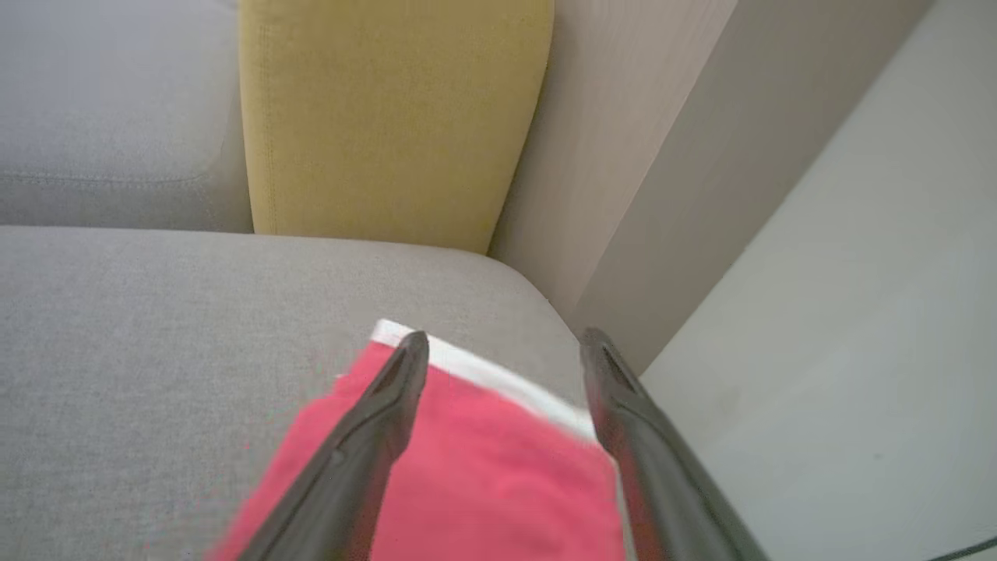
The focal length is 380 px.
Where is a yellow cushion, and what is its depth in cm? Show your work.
Pixel: (390, 109)
Opposite edges: (244, 127), (529, 127)
Size in pixels = 529 - 244 = 285 px
True size ≈ 30.4 cm
Distance from the camera = focal length · true size / size in pixels = 380 · 30.4 / 285 = 40.5 cm
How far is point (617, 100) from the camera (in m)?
0.359
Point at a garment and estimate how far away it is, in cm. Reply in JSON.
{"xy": [474, 476], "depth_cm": 22.3}
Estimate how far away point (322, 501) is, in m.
0.062
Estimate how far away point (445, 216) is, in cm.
48.0
